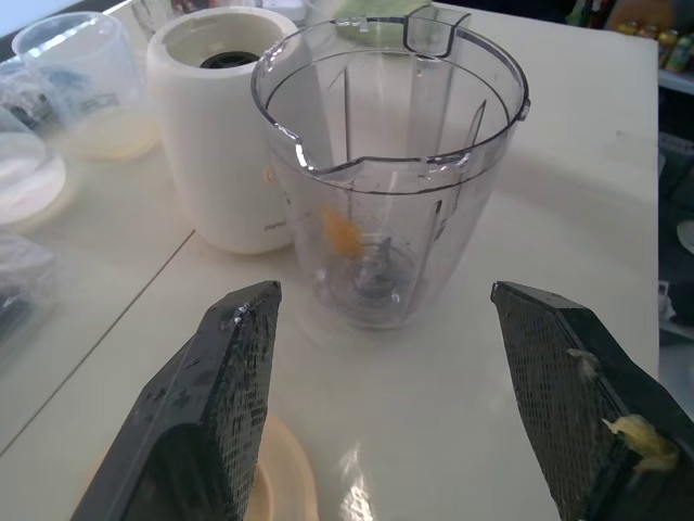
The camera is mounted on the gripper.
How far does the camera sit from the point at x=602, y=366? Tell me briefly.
The estimated depth of the point at x=602, y=366 from the camera is 6.3 cm.
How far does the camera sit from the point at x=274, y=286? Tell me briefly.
The estimated depth of the point at x=274, y=286 from the camera is 10.1 cm.
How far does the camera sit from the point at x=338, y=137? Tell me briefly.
The estimated depth of the point at x=338, y=137 from the camera is 29.7 cm.
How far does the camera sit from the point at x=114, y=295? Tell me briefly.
The estimated depth of the point at x=114, y=295 from the camera is 34.5 cm.
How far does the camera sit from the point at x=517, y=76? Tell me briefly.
The estimated depth of the point at x=517, y=76 from the camera is 19.6 cm.
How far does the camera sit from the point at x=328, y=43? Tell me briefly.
The estimated depth of the point at x=328, y=43 from the camera is 24.4 cm.
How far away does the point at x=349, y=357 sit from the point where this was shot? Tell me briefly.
The camera sees the point at x=349, y=357 at a depth of 31.1 cm.
